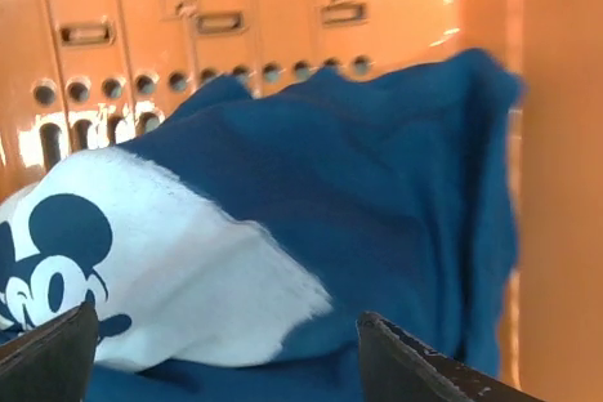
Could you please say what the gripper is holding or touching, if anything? The gripper's fingers are apart and don't appear to be holding anything, though they are over or close to the fabric.
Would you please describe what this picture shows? A crumpled navy and white piece of fabric with a Mickey Mouse print lies in an orange plastic basket with slots and holes, with two dark gripper fingers at the bottom edge of the view.
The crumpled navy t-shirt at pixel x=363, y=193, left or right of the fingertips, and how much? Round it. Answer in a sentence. The arm's lateral step to align the jaws with the crumpled navy t-shirt at pixel x=363, y=193 is 6 cm to the right.
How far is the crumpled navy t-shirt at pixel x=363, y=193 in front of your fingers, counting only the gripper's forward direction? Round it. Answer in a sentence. Measured along the approach axis, the fingertips are short of the crumpled navy t-shirt at pixel x=363, y=193 by 8 cm.
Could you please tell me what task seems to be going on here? Handling clothing in a basket
